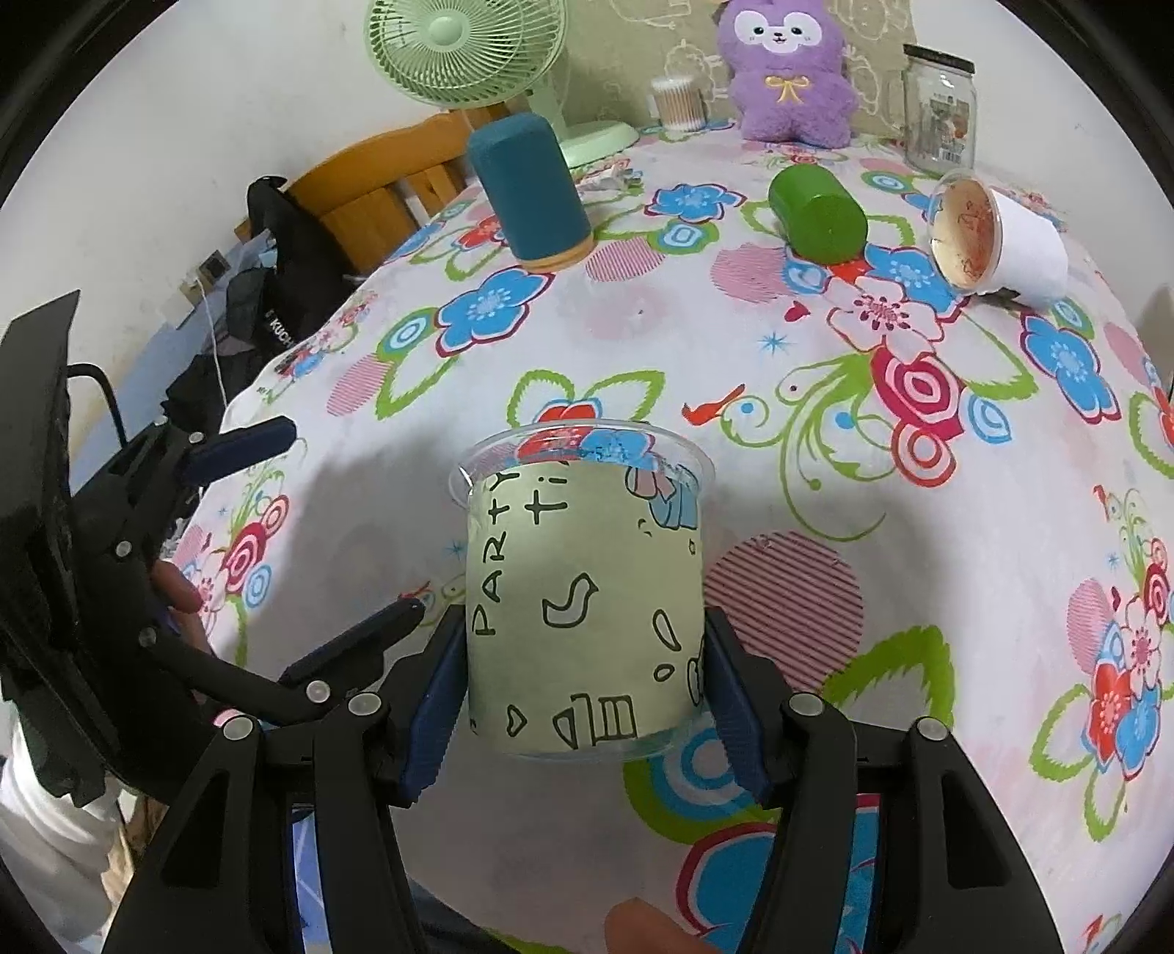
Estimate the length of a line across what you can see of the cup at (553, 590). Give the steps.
Real size ~ 5.5 cm
Endpoints: (466, 590), (701, 590)
Size in the image = 701 - 466 = 235 px
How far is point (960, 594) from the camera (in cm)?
11.2
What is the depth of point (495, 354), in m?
0.245
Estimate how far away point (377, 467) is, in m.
0.227
